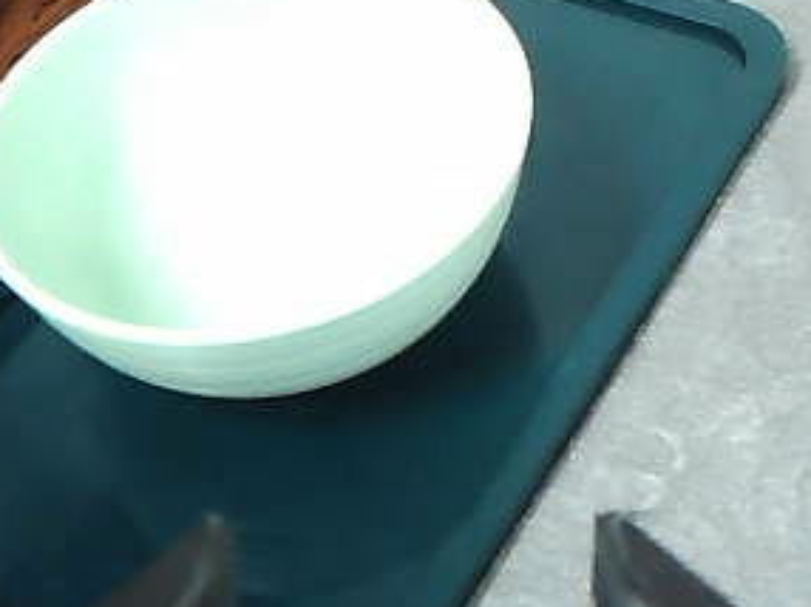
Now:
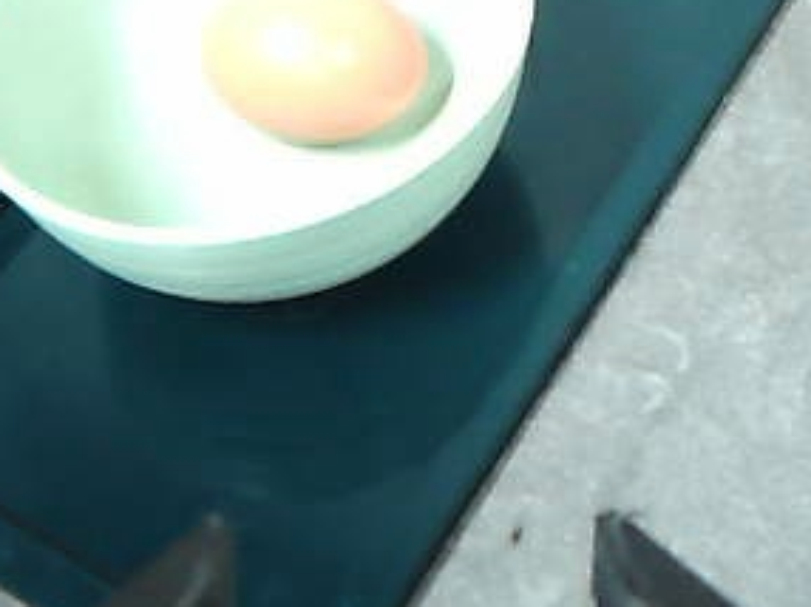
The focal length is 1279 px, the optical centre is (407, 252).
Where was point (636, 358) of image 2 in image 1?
[632, 458]
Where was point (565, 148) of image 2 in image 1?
[562, 247]
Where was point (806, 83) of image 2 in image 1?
[798, 185]
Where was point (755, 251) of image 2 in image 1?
[749, 351]
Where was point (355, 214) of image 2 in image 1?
[356, 316]
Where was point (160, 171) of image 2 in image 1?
[165, 266]
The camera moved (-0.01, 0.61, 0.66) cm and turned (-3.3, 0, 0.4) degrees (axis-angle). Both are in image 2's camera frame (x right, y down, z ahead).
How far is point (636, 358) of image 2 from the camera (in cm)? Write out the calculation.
In image 1: (632, 458)
Lens distortion: small
Corrected for the turn = (632, 458) rotated by (3.3, 0, -0.4) degrees = (631, 381)
Disparity in y = 381 - 358 = 23 px
Pixels from centre = 381 - 252 = 129 px
Depth = (focal length × move down - pixels from centre × move ahead) / disparity = (1279 × 0.61 - 129 × 0.66) / 23 = (780.19 - 85.14) / 23 = 695.05 / 23 = 30.2 cm
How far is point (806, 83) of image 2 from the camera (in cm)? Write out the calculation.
In image 1: (798, 185)
Lens distortion: small
Corrected for the turn = (798, 185) rotated by (3.3, 0, -0.4) degrees = (799, 108)
Disparity in y = 108 - 83 = 25 px
Pixels from centre = 108 - 252 = -144 px
Depth = (focal length × move down - pixels from centre × move ahead) / disparity = (1279 × 0.61 - (-144) × 0.66) / 25 = (780.19 - (-95.04)) / 25 = 875.23 / 25 = 35.0 cm
